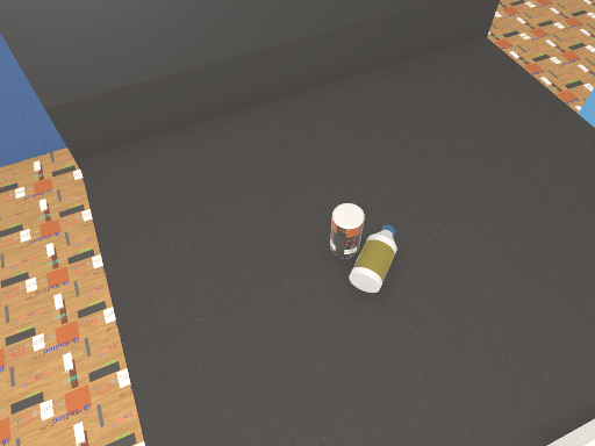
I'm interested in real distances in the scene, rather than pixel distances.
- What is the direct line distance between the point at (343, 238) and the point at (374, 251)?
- about 0.070 meters
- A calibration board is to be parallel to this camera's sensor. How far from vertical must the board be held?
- about 54 deg
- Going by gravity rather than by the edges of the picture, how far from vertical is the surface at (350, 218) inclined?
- about 89 deg
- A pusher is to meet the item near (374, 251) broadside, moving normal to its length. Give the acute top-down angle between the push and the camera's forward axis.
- about 64 deg
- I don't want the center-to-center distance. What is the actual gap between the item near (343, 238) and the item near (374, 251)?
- about 0.010 meters
